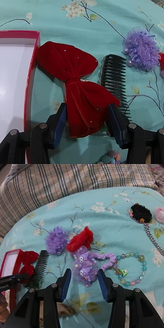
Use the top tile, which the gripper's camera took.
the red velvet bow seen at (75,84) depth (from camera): 0.122 m
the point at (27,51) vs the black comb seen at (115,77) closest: the point at (27,51)
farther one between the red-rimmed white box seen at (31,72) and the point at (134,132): the red-rimmed white box seen at (31,72)
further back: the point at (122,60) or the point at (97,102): the point at (122,60)
